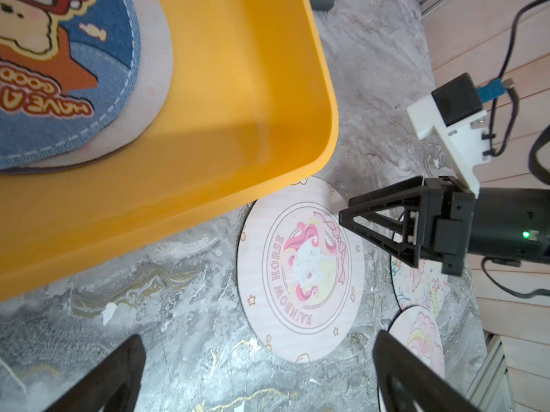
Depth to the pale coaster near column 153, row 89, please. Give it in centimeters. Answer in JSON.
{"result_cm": 16.3}

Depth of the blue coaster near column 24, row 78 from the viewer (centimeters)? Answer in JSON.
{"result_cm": 11.8}

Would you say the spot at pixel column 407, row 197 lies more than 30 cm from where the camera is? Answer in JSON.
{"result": false}

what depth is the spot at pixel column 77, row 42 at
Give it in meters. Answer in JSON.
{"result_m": 0.134}

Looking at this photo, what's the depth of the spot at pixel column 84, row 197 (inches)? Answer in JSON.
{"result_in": 5.4}

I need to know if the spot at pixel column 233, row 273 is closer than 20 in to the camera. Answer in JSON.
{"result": true}

